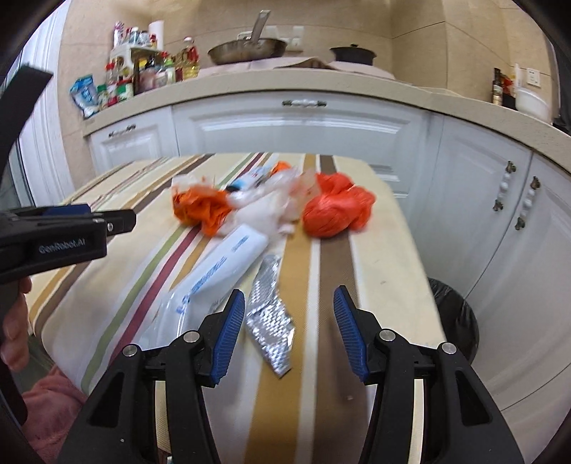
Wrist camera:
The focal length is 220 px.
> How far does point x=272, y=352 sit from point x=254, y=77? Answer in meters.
I'd say 0.602 meters.
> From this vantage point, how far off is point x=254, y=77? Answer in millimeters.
Around 455 millimeters.
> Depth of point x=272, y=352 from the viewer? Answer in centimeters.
Estimated at 11.2 centimeters.
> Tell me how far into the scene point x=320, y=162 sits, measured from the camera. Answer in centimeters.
42.1 centimeters or so.
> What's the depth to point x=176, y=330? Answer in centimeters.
The depth is 9.5 centimeters.
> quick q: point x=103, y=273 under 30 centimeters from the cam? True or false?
true
